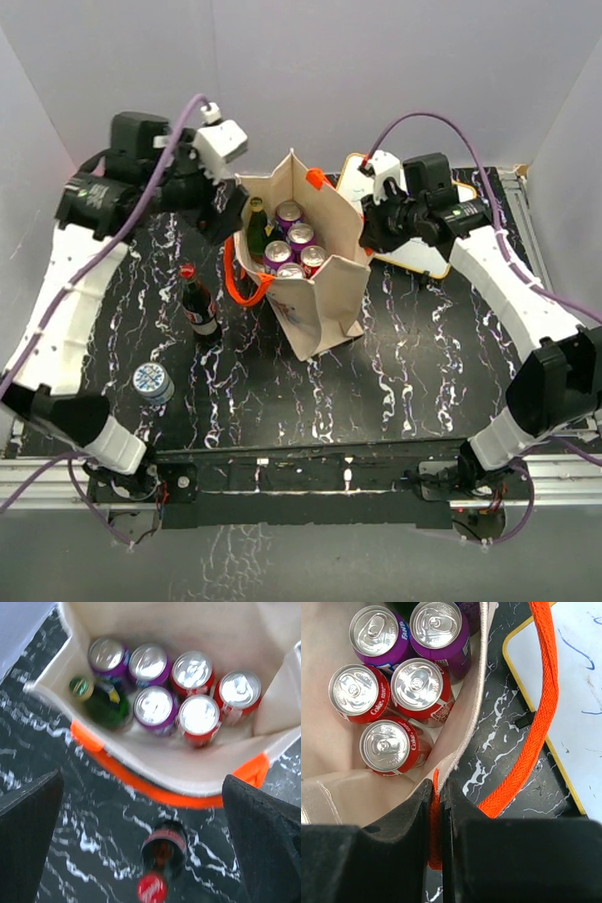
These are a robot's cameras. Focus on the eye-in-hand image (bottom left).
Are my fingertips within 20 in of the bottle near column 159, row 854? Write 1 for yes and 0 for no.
1

